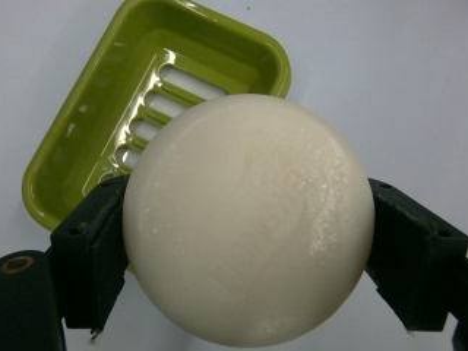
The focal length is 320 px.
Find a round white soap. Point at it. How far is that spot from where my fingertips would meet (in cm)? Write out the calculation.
Where the fingertips would meet: pixel (240, 196), depth ≈ 11.4 cm
Round white soap: pixel (249, 215), depth ≈ 7.3 cm
Forward = object depth − fingertip depth = 7.3 − 11.4 = -4.1 cm
Right of the fingertips ≈ -0.1 cm
Down from the fingertips ≈ 0.2 cm
Distance = √(forward² + right² + down²) = √((-4.1)² + (-0.1)² + 0.2²) = 4.1 cm
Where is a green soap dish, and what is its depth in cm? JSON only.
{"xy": [177, 56], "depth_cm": 18.5}
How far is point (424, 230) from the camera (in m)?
0.068
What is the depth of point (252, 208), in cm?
7.3
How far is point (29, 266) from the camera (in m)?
0.063
